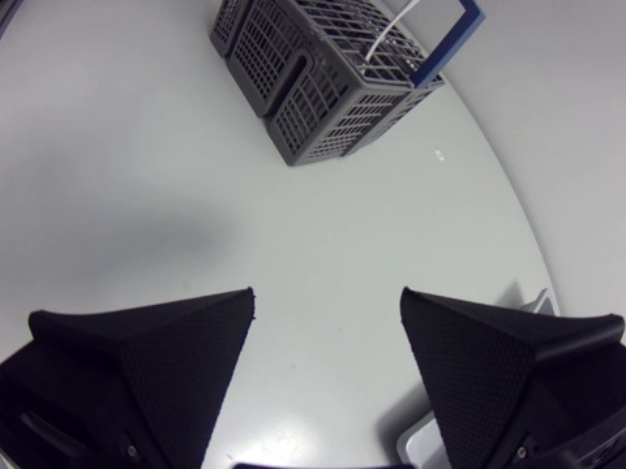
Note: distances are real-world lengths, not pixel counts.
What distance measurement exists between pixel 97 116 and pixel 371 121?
25.1 cm

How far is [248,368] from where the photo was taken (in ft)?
0.637

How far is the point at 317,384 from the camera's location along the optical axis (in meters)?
0.212

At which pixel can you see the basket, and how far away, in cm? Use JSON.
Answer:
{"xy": [304, 85], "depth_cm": 21.8}

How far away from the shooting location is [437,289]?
0.312 m

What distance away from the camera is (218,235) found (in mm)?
221

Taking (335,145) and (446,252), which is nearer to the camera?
(335,145)

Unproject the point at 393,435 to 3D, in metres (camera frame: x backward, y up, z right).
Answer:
(-0.221, -0.188, 0.070)

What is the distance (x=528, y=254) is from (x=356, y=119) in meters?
0.490

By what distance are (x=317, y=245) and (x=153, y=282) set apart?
0.140 m

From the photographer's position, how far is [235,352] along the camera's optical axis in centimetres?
9.7

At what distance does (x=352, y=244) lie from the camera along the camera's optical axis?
27.9 centimetres

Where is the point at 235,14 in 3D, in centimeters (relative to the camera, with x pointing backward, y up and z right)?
(-23.9, 22.6, -8.5)

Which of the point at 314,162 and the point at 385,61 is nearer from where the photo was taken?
the point at 385,61

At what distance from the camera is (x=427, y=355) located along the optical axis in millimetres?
85

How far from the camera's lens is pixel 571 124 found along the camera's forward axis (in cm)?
40.5

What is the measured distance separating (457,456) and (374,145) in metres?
0.342

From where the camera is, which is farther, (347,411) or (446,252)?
(446,252)
